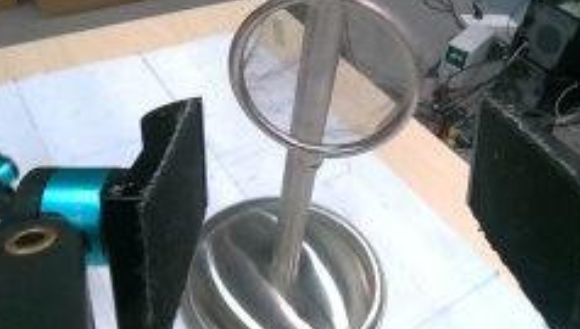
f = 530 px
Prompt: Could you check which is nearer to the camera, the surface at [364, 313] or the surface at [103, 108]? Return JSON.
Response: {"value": "surface at [364, 313]"}

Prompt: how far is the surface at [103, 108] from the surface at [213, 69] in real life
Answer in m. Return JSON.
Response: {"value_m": 0.12}

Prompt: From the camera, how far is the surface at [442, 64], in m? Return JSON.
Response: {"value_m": 1.73}

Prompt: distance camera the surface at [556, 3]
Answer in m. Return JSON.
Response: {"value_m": 1.49}

